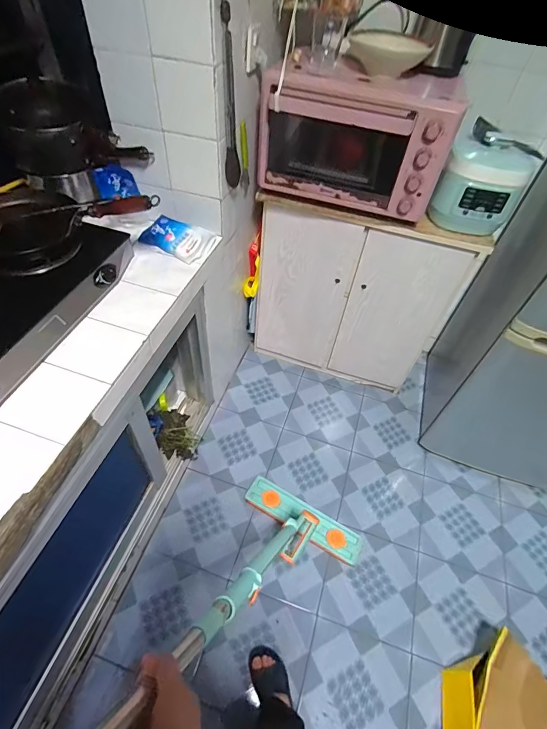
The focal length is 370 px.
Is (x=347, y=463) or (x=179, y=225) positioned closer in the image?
(x=179, y=225)

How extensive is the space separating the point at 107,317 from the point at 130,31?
0.624 m

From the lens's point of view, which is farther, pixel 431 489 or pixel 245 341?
pixel 245 341

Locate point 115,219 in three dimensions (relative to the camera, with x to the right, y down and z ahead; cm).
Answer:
(-45.9, -42.1, 108.3)

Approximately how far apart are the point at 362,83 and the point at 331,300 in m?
0.653

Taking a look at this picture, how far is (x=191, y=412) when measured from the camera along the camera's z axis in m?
1.445

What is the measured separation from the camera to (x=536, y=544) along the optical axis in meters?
1.331

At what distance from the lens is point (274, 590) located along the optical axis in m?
1.188

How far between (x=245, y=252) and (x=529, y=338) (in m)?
0.971

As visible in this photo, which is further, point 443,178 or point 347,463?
point 347,463

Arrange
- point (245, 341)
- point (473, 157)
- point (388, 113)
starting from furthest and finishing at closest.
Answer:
point (245, 341) > point (473, 157) > point (388, 113)

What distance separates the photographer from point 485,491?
4.641ft

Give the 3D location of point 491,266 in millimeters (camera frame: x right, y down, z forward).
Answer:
(800, -359, 1365)

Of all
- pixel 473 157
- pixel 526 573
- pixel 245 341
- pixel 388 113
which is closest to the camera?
pixel 388 113

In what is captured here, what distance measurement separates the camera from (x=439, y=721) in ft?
3.317

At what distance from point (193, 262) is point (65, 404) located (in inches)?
19.82

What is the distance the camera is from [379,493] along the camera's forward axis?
1.405m

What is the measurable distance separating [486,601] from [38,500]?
135.0 cm

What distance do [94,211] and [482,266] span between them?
136.1 cm

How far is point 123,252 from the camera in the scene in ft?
3.152

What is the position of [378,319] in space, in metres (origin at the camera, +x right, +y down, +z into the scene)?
(0.409, -0.176, 1.443)

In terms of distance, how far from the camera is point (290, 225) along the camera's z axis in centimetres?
125.1

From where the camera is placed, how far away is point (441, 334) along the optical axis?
1713mm
